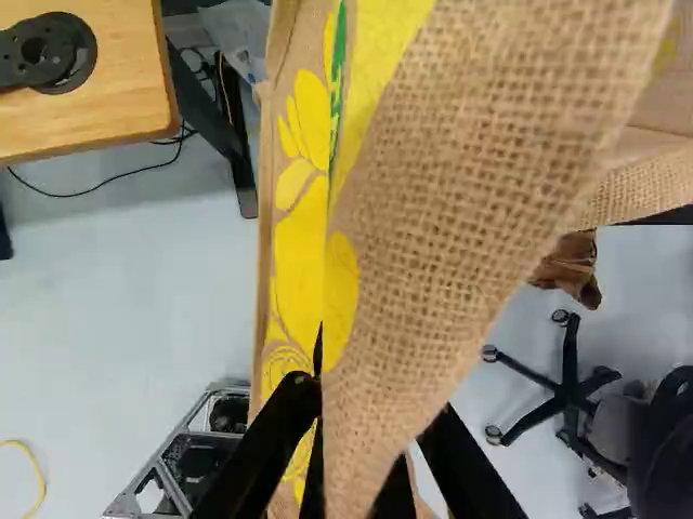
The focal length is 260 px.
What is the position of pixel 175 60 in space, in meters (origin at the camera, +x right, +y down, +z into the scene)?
(-0.313, -0.368, 0.439)

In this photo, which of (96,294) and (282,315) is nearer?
(282,315)

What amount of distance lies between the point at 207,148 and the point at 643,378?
2.265 metres

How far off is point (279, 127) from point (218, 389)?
0.967 m

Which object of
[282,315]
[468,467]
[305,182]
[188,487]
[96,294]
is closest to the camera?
[468,467]

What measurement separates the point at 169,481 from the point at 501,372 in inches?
48.44

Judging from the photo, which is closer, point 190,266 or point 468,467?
point 468,467

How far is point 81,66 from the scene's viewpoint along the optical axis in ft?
0.861

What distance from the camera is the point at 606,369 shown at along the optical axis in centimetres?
121.0

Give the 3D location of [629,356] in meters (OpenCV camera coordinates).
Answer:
(1.358, 0.425, 1.249)

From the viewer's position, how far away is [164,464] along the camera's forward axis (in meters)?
0.591

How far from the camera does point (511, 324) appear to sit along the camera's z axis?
115.3cm

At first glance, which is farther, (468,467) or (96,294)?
(96,294)

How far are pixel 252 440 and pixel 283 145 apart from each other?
23.0cm

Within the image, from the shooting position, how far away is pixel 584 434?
3.736 feet

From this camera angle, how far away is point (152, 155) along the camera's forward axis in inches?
36.02

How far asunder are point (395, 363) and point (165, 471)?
2.607 ft

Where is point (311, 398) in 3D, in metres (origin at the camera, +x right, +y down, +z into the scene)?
(-0.021, 0.061, 0.124)

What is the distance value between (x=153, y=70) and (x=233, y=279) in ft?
2.587

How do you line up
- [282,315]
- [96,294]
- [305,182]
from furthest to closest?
[96,294]
[282,315]
[305,182]

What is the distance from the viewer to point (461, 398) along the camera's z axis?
114.4cm

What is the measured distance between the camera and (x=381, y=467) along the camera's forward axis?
0.285 ft

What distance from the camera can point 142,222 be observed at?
0.926 meters
